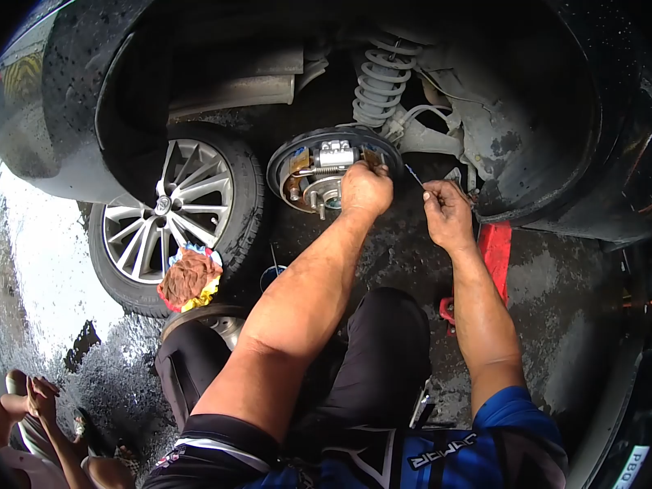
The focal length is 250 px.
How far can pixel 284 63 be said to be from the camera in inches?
16.01

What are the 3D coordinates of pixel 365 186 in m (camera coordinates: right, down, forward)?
(0.056, -0.083, 0.349)

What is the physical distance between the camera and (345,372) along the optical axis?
0.473 meters

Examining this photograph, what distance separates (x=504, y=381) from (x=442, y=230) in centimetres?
24.9

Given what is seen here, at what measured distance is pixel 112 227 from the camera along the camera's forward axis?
1.763 feet

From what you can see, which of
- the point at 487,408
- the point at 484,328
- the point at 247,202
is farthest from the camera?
the point at 247,202

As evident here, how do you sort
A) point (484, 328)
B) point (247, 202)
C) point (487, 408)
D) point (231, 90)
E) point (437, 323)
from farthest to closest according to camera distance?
point (437, 323) > point (247, 202) > point (231, 90) > point (484, 328) > point (487, 408)

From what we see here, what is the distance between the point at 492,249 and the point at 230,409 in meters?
0.860

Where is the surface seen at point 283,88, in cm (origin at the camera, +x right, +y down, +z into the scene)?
(-9.2, -33.5, 46.0)

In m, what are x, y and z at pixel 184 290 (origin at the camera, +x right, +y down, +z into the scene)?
(-0.327, 0.102, 0.505)

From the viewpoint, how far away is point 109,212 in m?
0.539

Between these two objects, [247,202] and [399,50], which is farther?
[247,202]

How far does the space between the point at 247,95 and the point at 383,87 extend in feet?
0.970

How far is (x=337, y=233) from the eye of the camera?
0.322 m

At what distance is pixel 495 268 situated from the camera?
72.2 centimetres

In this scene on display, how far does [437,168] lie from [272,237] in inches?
30.97

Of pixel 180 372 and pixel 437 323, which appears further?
pixel 437 323

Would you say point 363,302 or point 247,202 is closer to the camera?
point 363,302

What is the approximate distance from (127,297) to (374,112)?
76.4 cm

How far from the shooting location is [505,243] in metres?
0.723

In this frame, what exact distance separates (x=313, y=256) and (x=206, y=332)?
0.286m

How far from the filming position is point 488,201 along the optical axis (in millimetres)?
598

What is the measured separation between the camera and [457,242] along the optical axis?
351 mm
